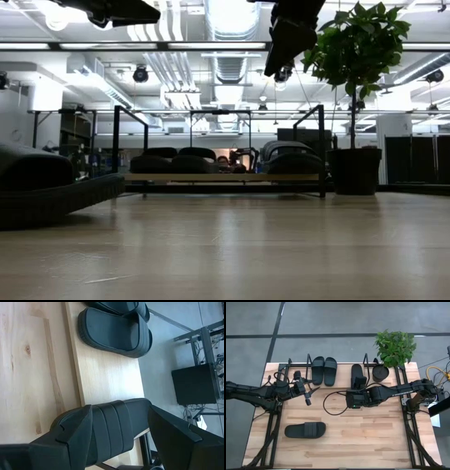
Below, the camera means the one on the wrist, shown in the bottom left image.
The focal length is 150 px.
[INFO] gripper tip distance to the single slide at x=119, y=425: 16 cm
